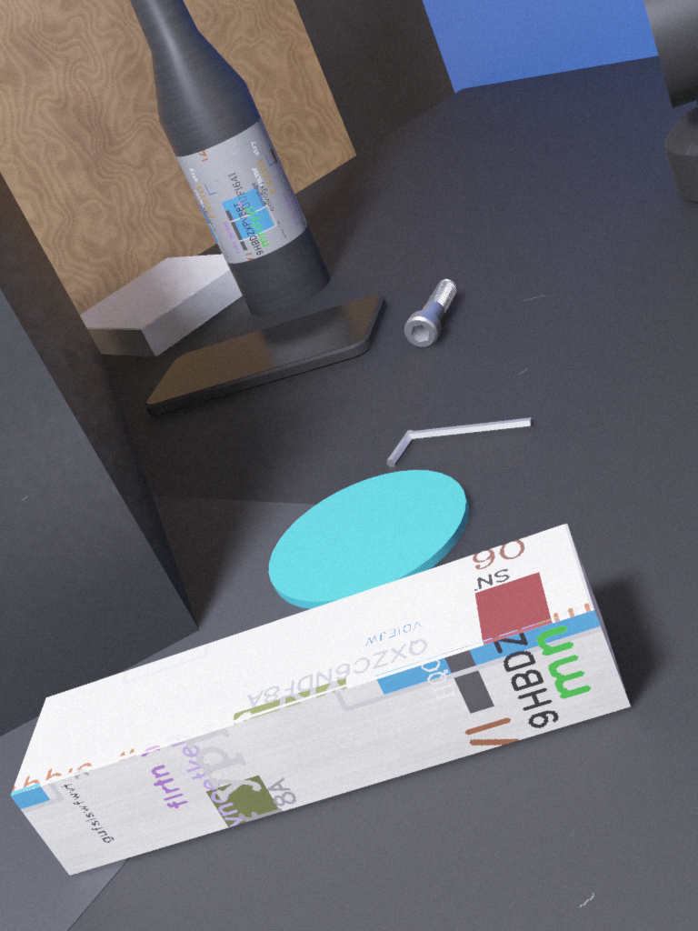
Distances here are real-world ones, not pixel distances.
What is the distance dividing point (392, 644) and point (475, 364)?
10.25 inches

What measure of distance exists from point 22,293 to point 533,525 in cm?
22.3

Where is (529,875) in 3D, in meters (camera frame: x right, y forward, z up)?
(0.046, 0.290, -0.105)

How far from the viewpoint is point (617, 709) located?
0.33 meters

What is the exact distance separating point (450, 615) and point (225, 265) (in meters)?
0.54

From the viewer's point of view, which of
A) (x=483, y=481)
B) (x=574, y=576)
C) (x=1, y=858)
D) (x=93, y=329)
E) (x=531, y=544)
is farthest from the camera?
(x=93, y=329)

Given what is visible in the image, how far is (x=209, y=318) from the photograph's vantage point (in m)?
0.80

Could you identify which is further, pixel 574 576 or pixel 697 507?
pixel 697 507

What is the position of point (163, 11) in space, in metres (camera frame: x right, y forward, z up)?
(-0.111, 0.678, 0.271)

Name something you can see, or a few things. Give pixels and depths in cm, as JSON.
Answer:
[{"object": "box", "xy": [162, 305], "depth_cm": 79.3}, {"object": "hex key", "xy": [456, 432], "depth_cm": 50.5}]

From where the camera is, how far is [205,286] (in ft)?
2.61

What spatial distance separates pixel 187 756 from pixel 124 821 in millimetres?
34

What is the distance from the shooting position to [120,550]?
43.2cm

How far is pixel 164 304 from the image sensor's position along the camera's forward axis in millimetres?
794

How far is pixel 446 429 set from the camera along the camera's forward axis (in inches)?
20.01

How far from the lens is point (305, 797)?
34.2 cm

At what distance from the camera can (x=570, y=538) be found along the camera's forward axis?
13.39 inches

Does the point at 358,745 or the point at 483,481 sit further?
the point at 483,481
